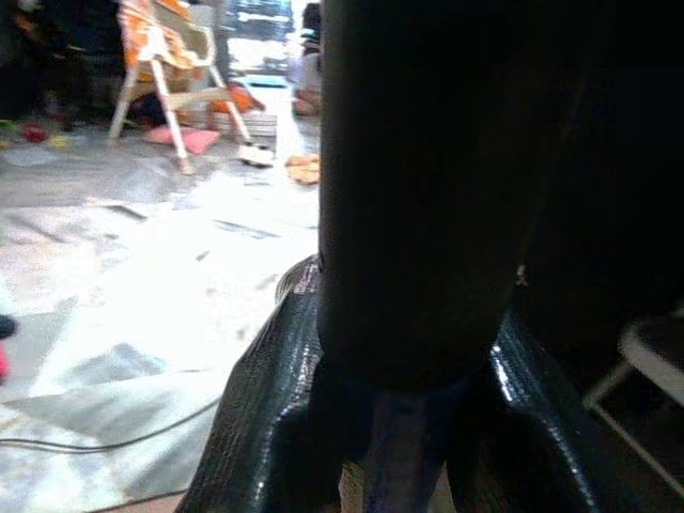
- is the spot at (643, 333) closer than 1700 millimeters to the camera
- yep
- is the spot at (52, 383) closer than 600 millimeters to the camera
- nope
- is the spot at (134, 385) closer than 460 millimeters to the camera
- nope
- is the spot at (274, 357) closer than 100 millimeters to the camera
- yep
